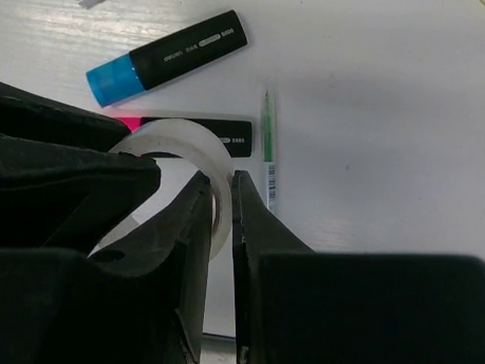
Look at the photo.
depth from camera for the green pen roughly 10.9 in
Am I to the right of the green pen, meaning I should slide left? Return a boolean. false
